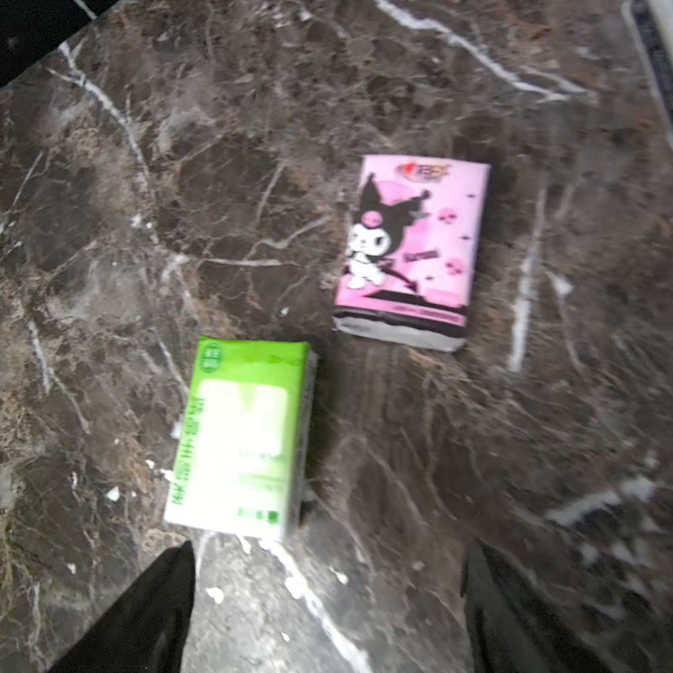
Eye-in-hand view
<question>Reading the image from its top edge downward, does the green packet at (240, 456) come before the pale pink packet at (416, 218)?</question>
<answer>no</answer>
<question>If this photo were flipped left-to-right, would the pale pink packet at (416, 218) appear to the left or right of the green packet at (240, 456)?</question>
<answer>left</answer>
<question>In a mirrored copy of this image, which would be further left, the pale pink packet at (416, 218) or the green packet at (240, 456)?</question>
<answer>the pale pink packet</answer>
